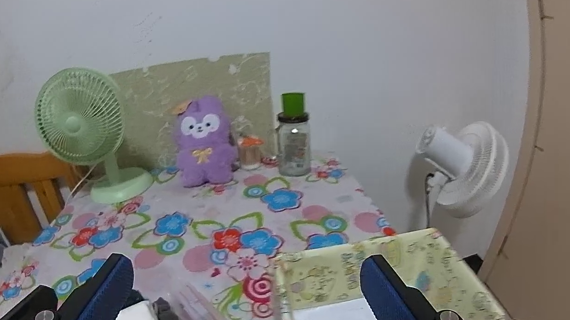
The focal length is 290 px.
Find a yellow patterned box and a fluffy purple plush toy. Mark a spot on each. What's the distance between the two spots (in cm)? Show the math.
Yellow patterned box: at (316, 278), depth ≈ 28.4 cm
Fluffy purple plush toy: at (206, 157), depth ≈ 63.4 cm
Difference across the image ≈ 22.4 cm
Depth difference = 63.4 − 28.4 = 35.0 cm
Total distance = √(difference across the image² + depth difference²) = √(22.4² + 35.0²) = 41.6 cm
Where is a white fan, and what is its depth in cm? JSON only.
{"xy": [472, 159], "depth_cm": 58.5}
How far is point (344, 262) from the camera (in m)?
0.278
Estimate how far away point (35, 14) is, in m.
0.555
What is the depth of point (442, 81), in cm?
69.3
